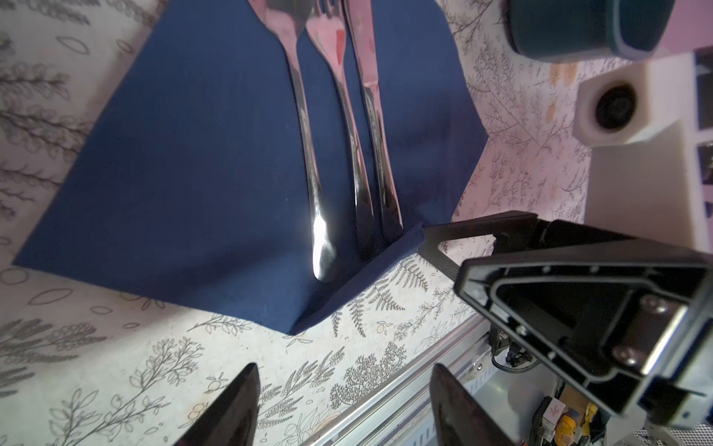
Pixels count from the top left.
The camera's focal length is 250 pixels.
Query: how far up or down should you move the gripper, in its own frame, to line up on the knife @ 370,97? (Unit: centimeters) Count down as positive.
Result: -8.9
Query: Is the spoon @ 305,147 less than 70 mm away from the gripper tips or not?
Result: no
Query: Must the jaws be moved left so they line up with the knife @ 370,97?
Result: no
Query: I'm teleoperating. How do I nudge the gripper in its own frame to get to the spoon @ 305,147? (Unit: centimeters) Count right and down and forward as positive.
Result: [-1.9, -6.8, 7.1]
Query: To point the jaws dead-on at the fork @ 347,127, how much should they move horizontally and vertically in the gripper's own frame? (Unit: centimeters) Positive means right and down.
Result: [0.3, -7.5]
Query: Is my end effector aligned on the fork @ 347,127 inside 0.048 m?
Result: no
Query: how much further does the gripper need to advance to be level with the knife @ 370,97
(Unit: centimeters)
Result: 9.6
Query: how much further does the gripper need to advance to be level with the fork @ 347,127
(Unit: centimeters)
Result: 8.6
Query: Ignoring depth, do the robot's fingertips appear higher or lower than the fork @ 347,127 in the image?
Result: lower
